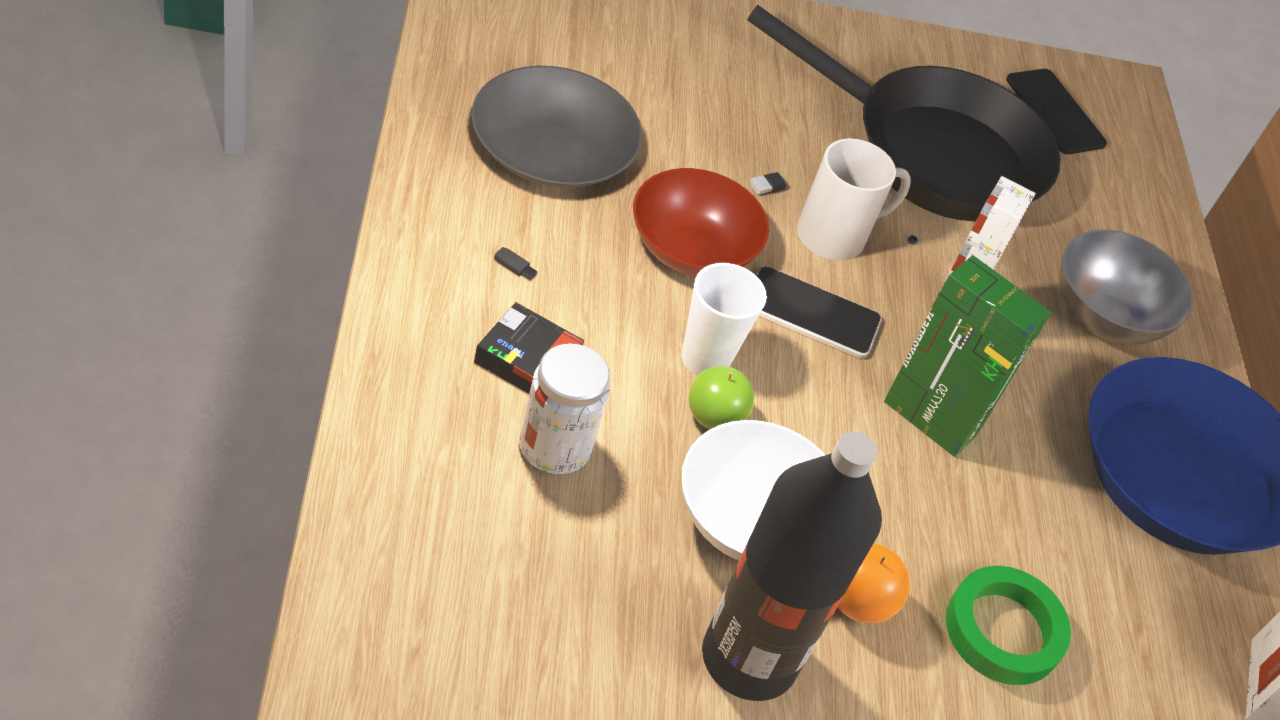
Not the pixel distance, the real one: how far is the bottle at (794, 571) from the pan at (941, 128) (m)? 0.85 meters.
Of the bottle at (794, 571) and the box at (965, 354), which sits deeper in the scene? The box.
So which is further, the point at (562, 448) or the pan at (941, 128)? The pan at (941, 128).
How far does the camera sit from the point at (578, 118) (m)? 1.76 meters.
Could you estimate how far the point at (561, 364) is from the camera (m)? 1.39 meters.
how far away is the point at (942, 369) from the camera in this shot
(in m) 1.52 meters.
